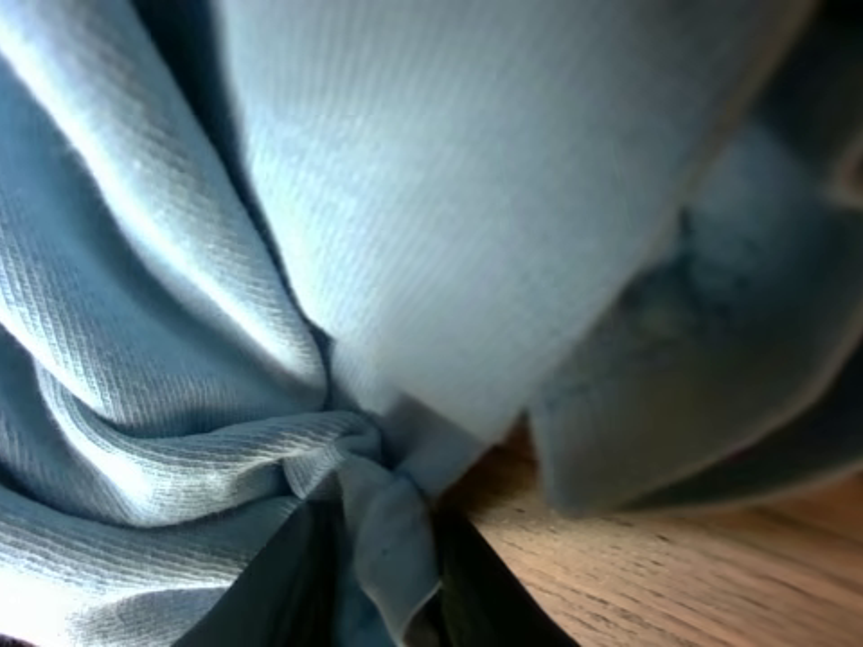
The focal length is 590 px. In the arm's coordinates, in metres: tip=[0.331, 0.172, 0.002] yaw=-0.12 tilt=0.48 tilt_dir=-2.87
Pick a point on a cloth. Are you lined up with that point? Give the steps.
Cloth: pixel (234, 241)
Where the gripper would land: (374, 534)
Offset right in the image ≈ -0.017 m
Offset up in the image ≈ 0.050 m
Image right, in the arm's axes = (cos(yaw), sin(yaw)) = (cos(-0.12), sin(-0.12)) = (0.993, -0.120)
Image up, in the arm's axes = (-sin(yaw), cos(yaw)) = (0.120, 0.993)
Move = offset right × image right + offset up × image up = -0.017 × (0.993, -0.120) + 0.050 × (0.120, 0.993) = (-0.011, 0.052) m
New position = tip + move = (0.331, 0.172) + (-0.011, 0.052) = (0.320, 0.224) m
Length of the move = √((-0.011)² + 0.052²) = 0.053 m
Lined up (within 0.02 m)? 0.053 ≥ 0.02, so no
